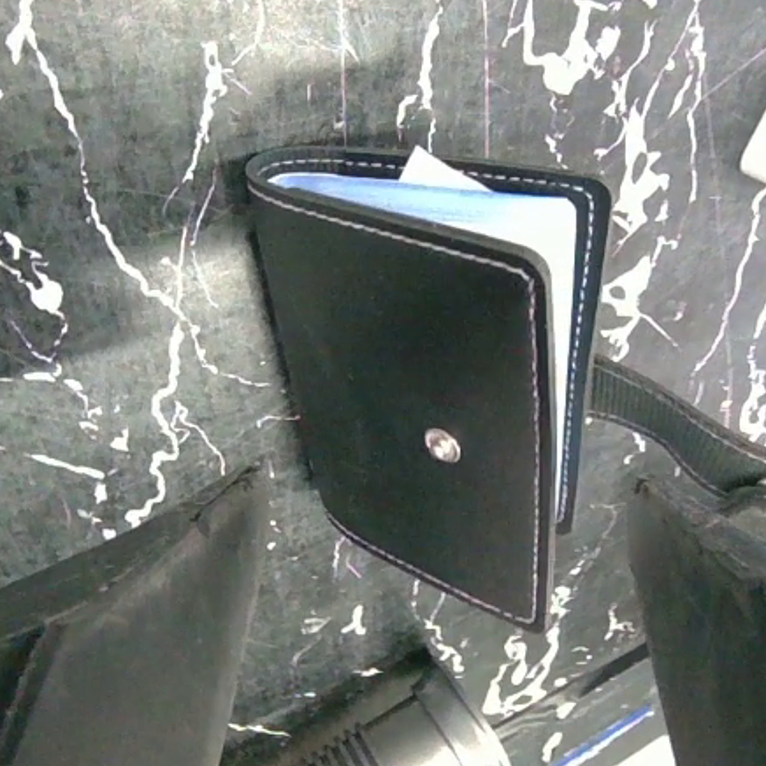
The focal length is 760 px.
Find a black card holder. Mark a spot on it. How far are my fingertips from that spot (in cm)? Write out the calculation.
Where the fingertips would meet: pixel (443, 486), depth ≈ 14.9 cm
Black card holder: pixel (410, 299), depth ≈ 14.4 cm
Ahead = object depth − fingertip depth = 14.4 − 14.9 = -0.5 cm
Right of the fingertips ≈ -0.6 cm
Down from the fingertips ≈ -3.6 cm
Total distance = √(ahead² + right² + down²) = √((-0.5)² + (-0.6)² + (-3.6)²) = 3.7 cm
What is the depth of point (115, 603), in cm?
8.5
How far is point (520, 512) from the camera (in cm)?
16.0
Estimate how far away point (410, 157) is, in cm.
16.5
